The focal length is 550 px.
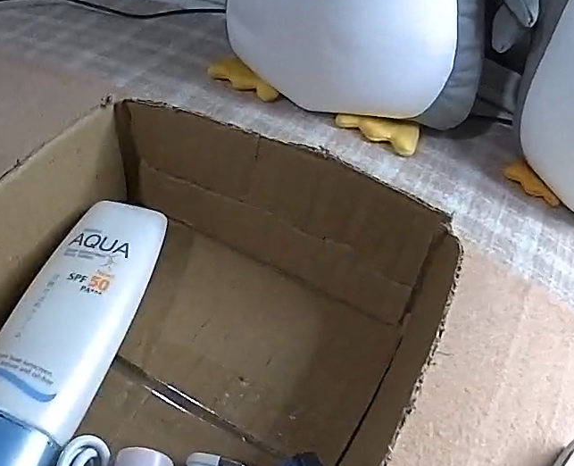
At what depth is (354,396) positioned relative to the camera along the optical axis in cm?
21.5

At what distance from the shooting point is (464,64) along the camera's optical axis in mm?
328

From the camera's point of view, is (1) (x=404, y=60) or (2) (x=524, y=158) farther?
(2) (x=524, y=158)

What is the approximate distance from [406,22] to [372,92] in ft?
0.167

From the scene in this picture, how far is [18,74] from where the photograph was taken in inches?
14.70

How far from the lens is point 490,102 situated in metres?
0.417

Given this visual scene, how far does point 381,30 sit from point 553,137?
12.2 cm

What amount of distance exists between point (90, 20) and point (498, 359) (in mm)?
421

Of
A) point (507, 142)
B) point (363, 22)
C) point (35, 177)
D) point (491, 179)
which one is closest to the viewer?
point (35, 177)

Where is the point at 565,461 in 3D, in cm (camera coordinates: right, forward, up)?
(12.2, 19.5, -8.4)

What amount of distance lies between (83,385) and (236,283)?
0.090m

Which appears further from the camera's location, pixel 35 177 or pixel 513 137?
pixel 513 137

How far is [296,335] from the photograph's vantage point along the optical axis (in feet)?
0.763

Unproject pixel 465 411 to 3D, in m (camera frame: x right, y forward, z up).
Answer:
(0.082, 0.227, -0.073)

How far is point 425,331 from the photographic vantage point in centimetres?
18.8

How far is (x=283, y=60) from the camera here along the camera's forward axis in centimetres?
34.2

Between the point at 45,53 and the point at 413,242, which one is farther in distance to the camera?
the point at 45,53

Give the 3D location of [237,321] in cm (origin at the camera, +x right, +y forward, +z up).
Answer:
(-2.1, 23.4, -3.8)

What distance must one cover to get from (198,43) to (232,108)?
3.99 inches

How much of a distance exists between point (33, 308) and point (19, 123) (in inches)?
7.35

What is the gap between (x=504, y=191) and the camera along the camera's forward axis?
0.345 metres

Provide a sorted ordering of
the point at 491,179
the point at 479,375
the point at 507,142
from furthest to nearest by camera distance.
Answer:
the point at 507,142 > the point at 491,179 > the point at 479,375

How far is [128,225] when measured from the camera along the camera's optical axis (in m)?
0.229
